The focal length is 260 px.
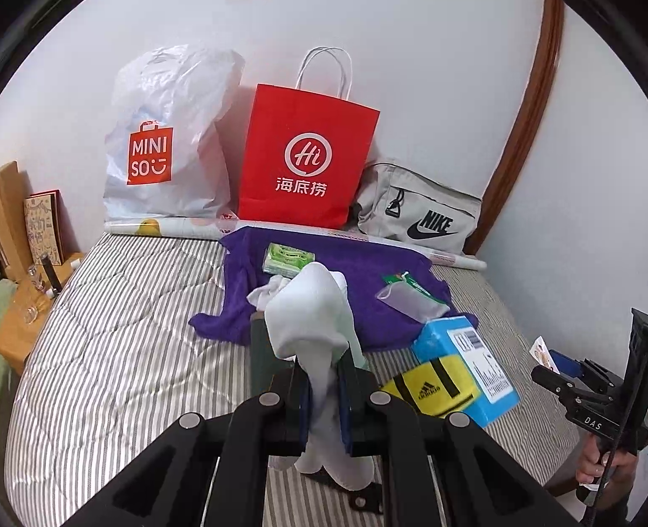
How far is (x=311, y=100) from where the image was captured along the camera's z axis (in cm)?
37.9

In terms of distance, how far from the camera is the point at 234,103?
0.396 meters

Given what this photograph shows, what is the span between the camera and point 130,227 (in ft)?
1.161

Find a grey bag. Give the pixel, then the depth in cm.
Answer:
(423, 210), 52.5 cm

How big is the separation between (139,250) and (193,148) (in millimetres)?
187

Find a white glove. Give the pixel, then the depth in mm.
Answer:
(314, 319), 106 mm

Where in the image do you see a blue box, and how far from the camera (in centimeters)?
(469, 365), 25.4 centimeters

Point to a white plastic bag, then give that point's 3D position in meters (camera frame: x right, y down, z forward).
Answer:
(167, 134), at (-0.237, -0.202, 0.306)

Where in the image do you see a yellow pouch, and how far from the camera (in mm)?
(431, 391), 234 mm

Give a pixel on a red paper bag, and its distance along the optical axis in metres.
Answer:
(308, 155), 0.439 metres

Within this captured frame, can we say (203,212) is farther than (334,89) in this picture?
No

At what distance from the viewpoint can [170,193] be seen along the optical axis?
0.356 meters

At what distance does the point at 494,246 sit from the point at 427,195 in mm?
377

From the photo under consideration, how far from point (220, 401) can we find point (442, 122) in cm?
72.0

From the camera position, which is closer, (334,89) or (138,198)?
(138,198)

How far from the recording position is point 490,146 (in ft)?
1.961

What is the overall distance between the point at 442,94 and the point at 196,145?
1.840 ft

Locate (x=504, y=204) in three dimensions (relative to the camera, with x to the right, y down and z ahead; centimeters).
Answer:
(57.2, -20.0, 66.4)

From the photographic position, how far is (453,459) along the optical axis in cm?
4.7

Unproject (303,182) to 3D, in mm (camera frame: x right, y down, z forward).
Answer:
(-38, -154, 470)

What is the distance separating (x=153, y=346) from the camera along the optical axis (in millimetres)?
234

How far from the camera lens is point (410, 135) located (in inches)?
21.88

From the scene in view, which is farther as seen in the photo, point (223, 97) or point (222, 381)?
point (223, 97)
